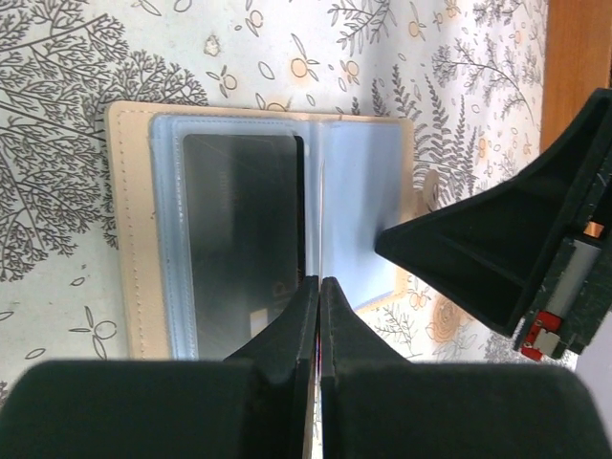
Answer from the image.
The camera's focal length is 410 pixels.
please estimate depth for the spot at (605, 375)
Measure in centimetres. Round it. Approximately 55 cm.
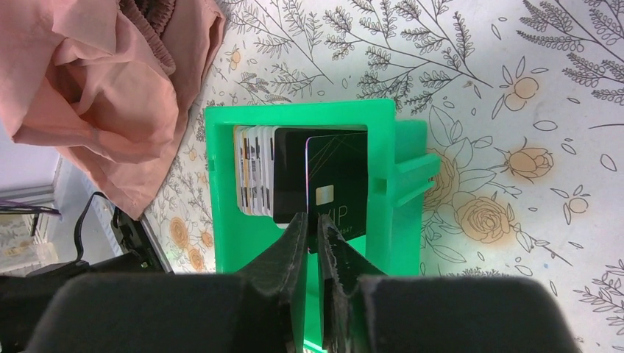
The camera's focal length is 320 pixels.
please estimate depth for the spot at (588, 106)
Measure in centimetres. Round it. Approximately 15 cm.
